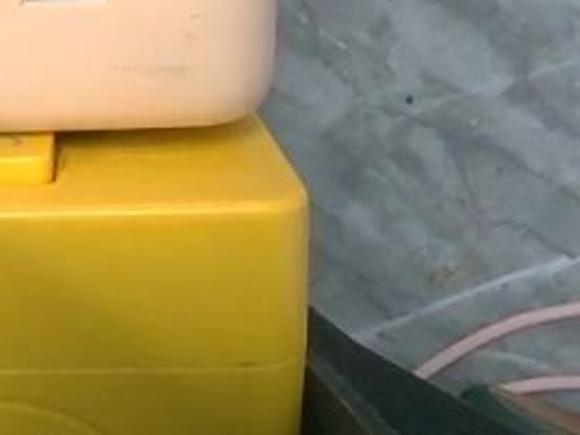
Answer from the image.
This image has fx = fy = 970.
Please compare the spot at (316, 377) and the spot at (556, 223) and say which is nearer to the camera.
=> The spot at (316, 377).
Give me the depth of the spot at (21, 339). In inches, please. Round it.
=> 3 inches.
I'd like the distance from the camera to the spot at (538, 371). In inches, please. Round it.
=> 9 inches.
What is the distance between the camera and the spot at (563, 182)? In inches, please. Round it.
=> 9 inches.
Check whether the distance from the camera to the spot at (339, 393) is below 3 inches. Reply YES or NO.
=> NO.
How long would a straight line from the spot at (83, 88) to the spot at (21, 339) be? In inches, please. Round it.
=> 1 inch.
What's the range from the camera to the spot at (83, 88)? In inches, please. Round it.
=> 4 inches.
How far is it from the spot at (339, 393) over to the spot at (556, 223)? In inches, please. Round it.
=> 5 inches.
